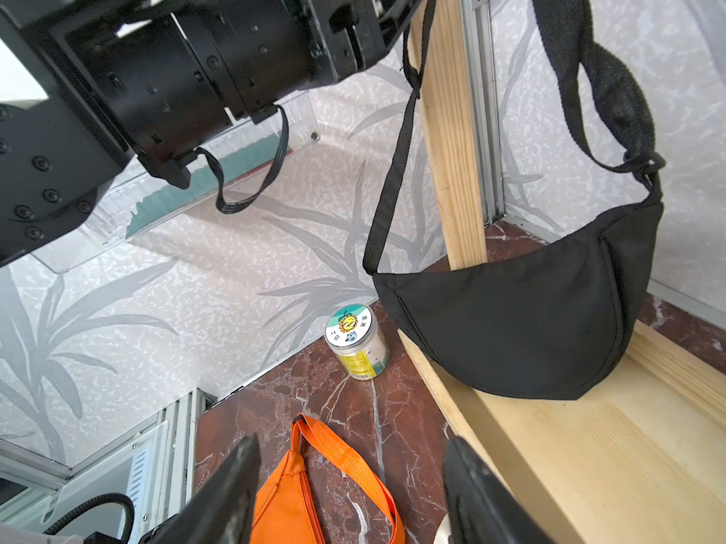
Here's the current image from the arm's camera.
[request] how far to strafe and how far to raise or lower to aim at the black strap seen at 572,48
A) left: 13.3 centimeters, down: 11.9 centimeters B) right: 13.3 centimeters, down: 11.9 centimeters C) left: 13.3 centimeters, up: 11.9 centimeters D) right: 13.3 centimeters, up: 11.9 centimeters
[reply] D
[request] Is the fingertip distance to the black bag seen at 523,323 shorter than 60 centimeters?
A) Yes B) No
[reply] A
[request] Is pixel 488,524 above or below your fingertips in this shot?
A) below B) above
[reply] A
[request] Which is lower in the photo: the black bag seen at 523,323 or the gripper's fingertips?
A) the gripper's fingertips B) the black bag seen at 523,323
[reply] A
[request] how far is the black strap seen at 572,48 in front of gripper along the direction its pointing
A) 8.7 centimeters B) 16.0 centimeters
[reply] B
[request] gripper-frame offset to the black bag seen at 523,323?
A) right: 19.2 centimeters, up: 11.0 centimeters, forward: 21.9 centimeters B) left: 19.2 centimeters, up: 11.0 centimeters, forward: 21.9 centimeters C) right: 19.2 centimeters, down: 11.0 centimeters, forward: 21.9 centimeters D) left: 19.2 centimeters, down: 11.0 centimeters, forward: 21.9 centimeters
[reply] C
